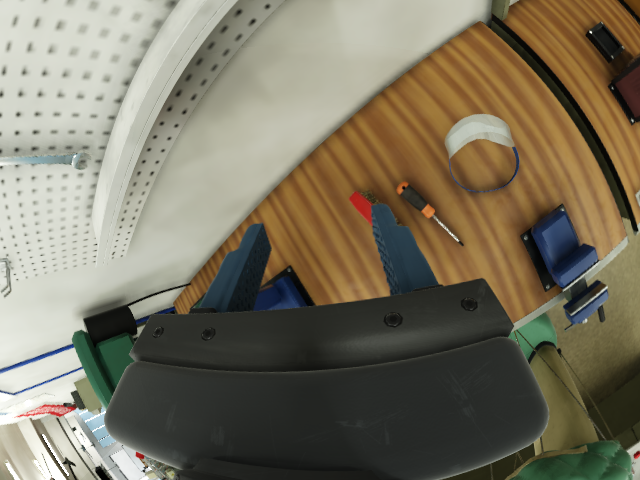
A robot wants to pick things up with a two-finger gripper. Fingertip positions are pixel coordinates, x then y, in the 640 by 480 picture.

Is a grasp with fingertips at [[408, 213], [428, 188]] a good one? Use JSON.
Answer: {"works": true}

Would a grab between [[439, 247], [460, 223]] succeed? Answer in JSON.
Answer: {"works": false, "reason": "off_balance"}

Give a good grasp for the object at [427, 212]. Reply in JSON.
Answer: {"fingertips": [[408, 214], [432, 194]]}

